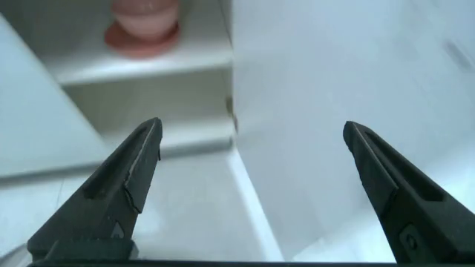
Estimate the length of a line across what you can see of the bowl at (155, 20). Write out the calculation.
Physical span: about 12.3 cm
Endpoints: (117, 20), (177, 20)
Apparent span = 177 - 117 = 60 px
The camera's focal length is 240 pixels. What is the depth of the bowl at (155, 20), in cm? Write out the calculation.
Distance from the camera = focal length * physical span / apparent span = 240 * 12.3 / 60 = 49.2 cm
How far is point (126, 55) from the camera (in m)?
0.517
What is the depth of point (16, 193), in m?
0.781
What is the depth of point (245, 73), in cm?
48.8
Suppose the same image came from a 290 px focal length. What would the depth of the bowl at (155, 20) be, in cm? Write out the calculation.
Distance from the camera = focal length * physical span / apparent span = 290 * 12.3 / 60 = 59.5 cm
